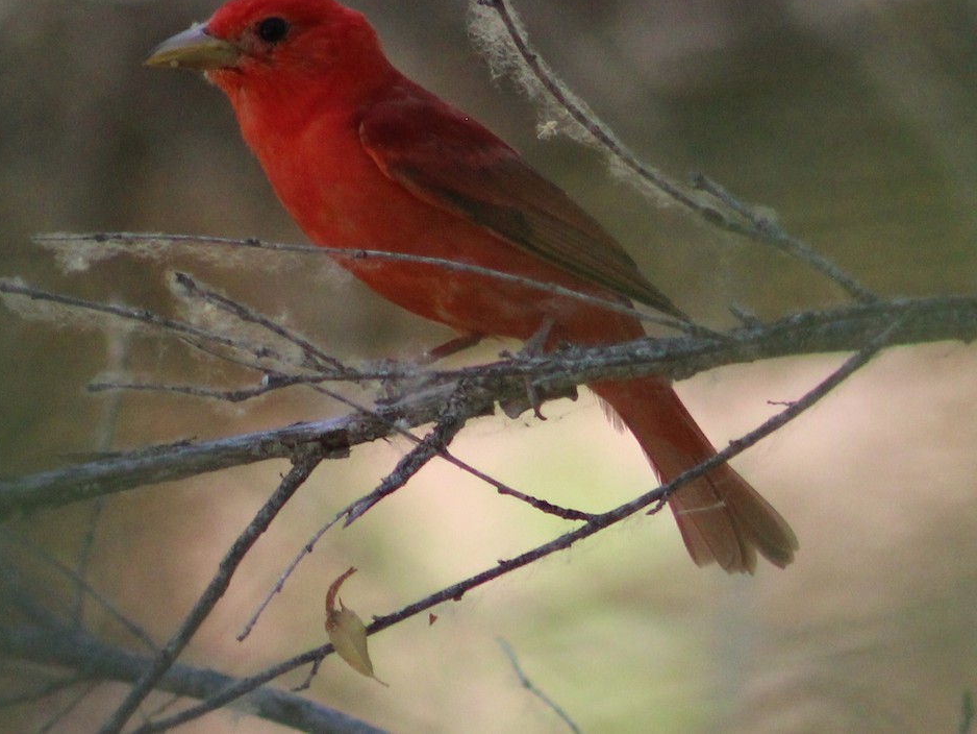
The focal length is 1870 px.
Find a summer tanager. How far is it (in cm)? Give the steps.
Pixel: (452, 212)
Endpoints: (222, 6), (797, 542)
Apparent size = √((797 − 222)² + (542 − 6)²) = 786 px
True size ≈ 17.9 cm
Distance = focal length × true size / apparent size = 1870 × 17.9 / 786 = 42.6 cm
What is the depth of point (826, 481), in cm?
43.2
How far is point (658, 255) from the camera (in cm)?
47.7
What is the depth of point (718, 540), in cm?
41.6
